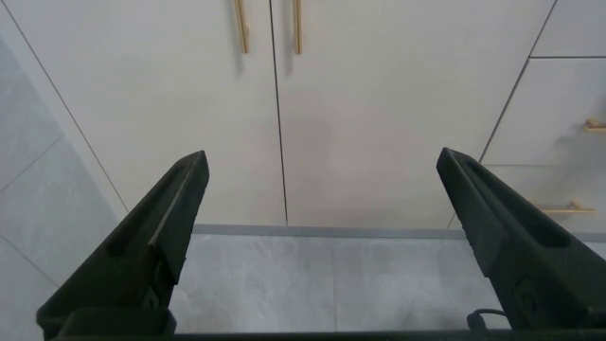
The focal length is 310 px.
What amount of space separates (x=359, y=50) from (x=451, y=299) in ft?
2.094

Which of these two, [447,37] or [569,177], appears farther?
[569,177]

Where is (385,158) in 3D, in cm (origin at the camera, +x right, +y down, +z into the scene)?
(16.0, -3.2, 59.3)

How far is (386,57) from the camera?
467mm

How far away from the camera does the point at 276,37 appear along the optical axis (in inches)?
17.88

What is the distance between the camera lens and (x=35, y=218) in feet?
1.839

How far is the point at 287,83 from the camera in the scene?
0.502m

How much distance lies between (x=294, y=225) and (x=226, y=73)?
388 mm

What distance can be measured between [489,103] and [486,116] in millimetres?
24

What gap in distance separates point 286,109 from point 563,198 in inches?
23.76

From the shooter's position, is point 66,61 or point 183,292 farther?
point 183,292

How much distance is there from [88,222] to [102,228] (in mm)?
48

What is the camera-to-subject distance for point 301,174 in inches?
24.78

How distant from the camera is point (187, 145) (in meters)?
0.594

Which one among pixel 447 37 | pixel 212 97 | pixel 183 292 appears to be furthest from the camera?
pixel 183 292

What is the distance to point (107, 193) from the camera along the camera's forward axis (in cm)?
69.7

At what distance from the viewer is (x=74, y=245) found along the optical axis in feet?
2.109

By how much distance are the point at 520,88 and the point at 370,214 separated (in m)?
0.365

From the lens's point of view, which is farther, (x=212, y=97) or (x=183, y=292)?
(x=183, y=292)

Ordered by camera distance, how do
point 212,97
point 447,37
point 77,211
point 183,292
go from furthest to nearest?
point 183,292 > point 77,211 > point 212,97 > point 447,37

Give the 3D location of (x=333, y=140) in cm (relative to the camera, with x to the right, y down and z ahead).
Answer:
(5.8, -6.4, 57.2)

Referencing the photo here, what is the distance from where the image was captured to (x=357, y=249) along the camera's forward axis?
0.864 m

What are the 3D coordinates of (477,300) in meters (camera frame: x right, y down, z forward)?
(0.432, 0.308, 0.755)
